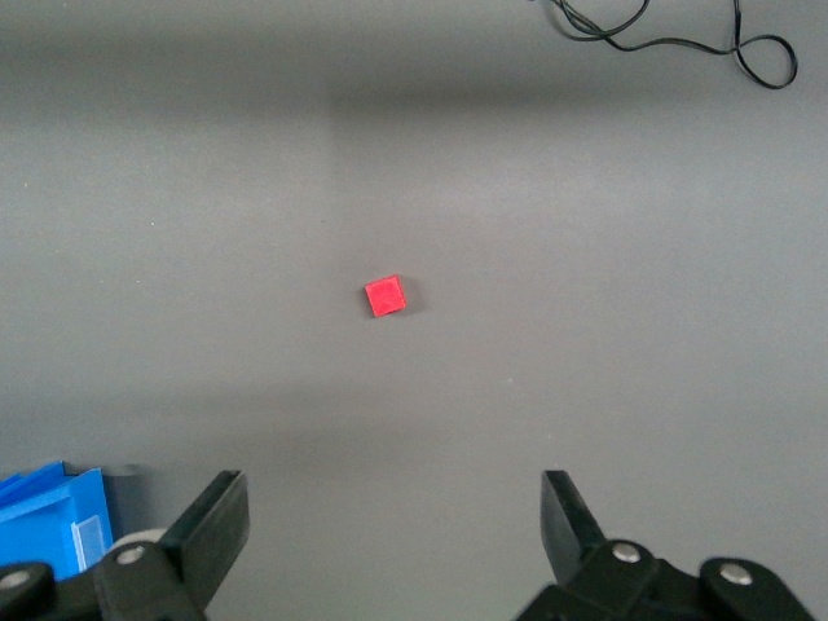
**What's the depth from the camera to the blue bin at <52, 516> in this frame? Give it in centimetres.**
60.1 centimetres

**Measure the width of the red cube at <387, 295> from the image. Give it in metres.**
0.040 metres

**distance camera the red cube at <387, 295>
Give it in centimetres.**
57.3 centimetres

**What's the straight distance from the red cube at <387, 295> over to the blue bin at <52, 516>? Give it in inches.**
19.2 inches

